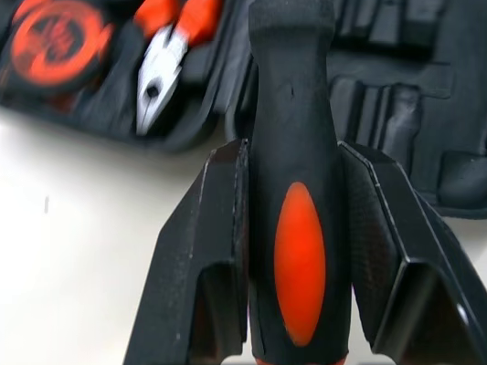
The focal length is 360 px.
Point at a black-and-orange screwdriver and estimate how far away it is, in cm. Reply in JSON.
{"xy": [300, 254], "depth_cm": 7.3}
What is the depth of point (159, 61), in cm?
18.7
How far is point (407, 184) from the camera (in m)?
0.069
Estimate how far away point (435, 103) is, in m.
0.183
